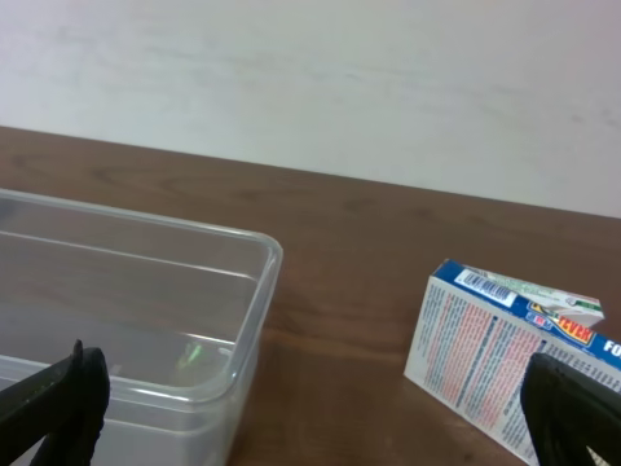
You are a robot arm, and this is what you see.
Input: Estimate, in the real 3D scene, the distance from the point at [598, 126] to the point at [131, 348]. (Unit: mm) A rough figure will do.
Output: 611 millimetres
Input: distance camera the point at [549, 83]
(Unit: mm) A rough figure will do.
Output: 529 millimetres
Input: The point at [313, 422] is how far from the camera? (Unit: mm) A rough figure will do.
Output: 275 millimetres
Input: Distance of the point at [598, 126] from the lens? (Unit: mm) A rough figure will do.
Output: 549 millimetres
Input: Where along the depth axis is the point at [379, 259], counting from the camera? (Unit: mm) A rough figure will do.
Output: 449 millimetres
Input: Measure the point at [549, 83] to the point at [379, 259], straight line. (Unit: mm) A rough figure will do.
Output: 329 millimetres
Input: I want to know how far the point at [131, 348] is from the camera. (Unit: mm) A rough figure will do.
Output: 310 millimetres
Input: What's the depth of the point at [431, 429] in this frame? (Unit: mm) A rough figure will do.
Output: 280 millimetres
